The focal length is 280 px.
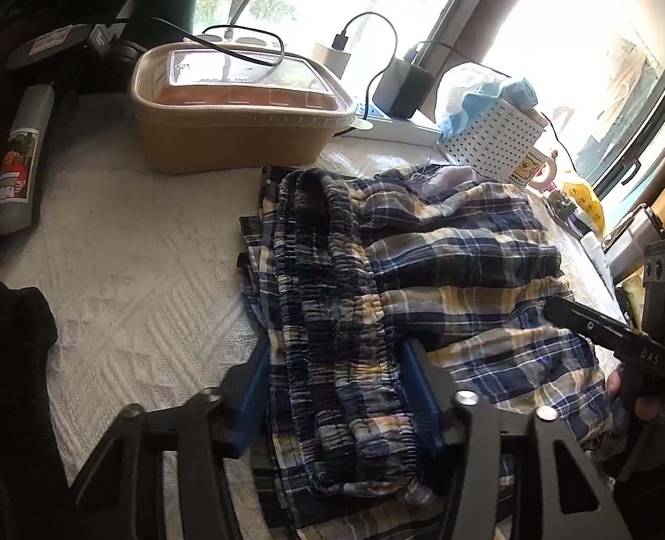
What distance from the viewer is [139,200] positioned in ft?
0.471

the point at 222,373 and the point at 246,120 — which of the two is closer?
the point at 222,373

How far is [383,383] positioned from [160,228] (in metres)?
0.141

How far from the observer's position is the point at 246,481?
86mm

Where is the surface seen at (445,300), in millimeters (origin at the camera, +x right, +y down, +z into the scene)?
(52, 14, 121)

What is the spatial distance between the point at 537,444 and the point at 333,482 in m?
0.070

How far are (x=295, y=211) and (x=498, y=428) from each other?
0.124m

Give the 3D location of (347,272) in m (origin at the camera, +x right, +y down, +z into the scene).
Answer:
(0.006, 0.001, 0.113)

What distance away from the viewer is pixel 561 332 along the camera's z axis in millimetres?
144

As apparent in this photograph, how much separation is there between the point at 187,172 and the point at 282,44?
0.144m

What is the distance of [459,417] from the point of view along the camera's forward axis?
66 millimetres

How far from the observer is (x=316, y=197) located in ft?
0.449

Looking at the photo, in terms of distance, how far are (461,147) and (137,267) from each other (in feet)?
1.149

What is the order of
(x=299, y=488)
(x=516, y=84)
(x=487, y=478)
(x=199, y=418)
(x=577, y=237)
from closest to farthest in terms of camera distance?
(x=487, y=478), (x=199, y=418), (x=299, y=488), (x=516, y=84), (x=577, y=237)

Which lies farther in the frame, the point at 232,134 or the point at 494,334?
the point at 232,134

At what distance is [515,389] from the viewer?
0.114 meters

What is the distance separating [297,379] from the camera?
0.337 feet

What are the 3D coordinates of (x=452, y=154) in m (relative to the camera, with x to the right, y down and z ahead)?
(0.152, -0.149, 0.316)

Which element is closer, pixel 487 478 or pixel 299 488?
pixel 487 478

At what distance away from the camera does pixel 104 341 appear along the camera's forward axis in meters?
0.095

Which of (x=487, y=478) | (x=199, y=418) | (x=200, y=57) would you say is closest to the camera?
(x=487, y=478)

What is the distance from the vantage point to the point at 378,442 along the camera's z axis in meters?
0.079

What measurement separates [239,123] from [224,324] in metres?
0.115
